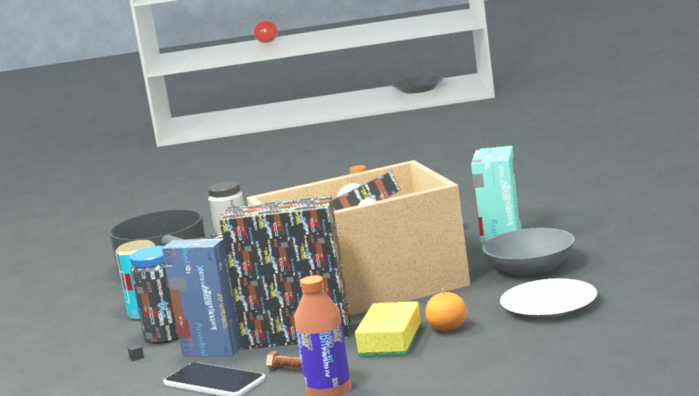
Query: The phone at <214, 379> is how far from the camera?
[a] 1.93 metres
[b] 0.92 metres
Result: [a]
Query: Determine whether the box at <495, 191> or the spot at pixel <102, 245> is closer to the camera.
[a] the spot at pixel <102, 245>
[b] the box at <495, 191>
Result: [b]
Query: Find the depth of the block at <135, 352>.
[a] 3.05 metres
[b] 2.07 metres
Result: [b]
Query: I want the one farther from the camera, the bolt at <282, 361> or the spot at pixel <499, 155>.
[a] the spot at pixel <499, 155>
[b] the bolt at <282, 361>
Result: [a]
Query: Where along the depth axis is the spot at pixel <537, 260>, counting from the camera?
[a] 1.27 metres
[b] 2.13 metres
[c] 0.76 metres
[d] 3.58 metres
Result: [b]
Query: In this picture, how far from the camera is the spot at pixel <109, 287>?
[a] 3.91 metres
[b] 2.43 metres
Result: [b]
Query: Let me know how far beyond the spot at pixel <227, 307> the spot at pixel <198, 88> sits along the viewing direction.
[a] 1.23 metres
[b] 3.87 metres
[c] 2.18 metres
[d] 0.69 metres
Result: [c]
Query: Estimate the true distance between the box at <495, 191> and the spot at pixel <499, 155>.
[a] 0.04 metres
[b] 0.03 metres
[c] 0.06 metres
[d] 0.09 metres
Result: [c]
